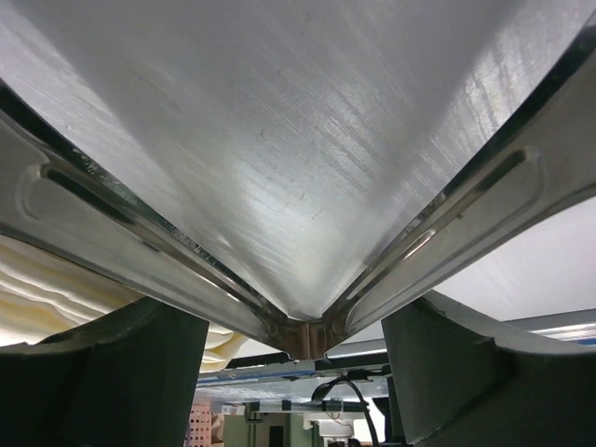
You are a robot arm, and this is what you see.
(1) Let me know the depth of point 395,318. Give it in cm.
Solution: 11.9 cm or so.
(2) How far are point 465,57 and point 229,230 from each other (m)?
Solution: Around 0.082 m.
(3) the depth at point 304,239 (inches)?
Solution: That's 4.9 in.
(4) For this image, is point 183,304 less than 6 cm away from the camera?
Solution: nope
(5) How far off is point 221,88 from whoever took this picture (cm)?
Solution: The camera is 6.9 cm from point 221,88.
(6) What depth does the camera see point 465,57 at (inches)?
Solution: Maybe 2.5 in.
